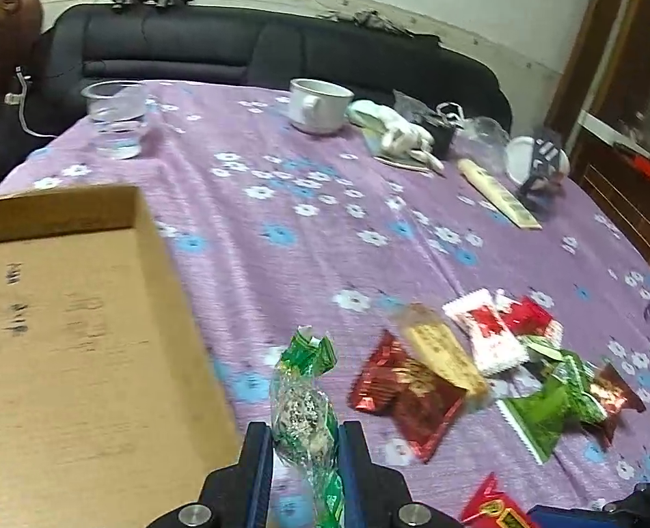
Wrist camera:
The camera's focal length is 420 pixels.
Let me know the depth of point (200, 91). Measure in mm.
641 mm
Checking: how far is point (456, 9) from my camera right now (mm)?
1528 mm
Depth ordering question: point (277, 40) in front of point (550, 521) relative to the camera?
no
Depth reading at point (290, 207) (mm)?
385 mm
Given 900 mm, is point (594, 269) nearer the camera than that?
yes
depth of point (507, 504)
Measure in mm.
184 mm
